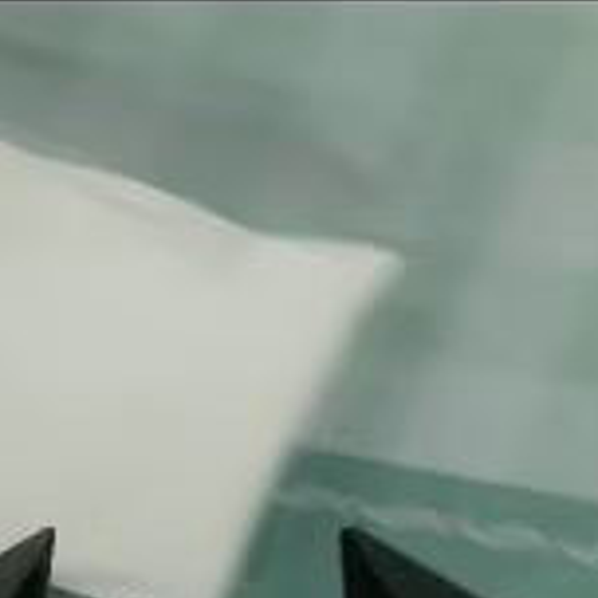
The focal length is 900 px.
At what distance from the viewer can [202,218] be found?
315mm

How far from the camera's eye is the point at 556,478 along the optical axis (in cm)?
30.2

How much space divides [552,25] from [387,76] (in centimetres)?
5.0

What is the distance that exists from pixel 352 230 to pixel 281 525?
10.6cm

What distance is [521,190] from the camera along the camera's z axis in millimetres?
299

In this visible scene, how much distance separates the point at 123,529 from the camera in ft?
1.05

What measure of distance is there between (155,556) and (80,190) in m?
0.14

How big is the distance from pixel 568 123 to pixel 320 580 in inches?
6.72

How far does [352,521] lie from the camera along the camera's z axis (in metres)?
0.31

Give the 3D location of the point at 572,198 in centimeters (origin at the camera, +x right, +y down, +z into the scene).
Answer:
(8.4, -3.0, 29.6)

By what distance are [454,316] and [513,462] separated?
5.2cm

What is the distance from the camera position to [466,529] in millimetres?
308

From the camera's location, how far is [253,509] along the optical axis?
0.32m

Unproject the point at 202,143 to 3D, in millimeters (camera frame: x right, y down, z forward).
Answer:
(-33, -53, 312)

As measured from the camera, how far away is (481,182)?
300mm

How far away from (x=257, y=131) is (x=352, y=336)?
7.6 cm

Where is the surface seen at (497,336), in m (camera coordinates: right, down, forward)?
(0.064, 0.012, 0.301)

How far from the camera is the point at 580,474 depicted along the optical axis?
0.989 feet
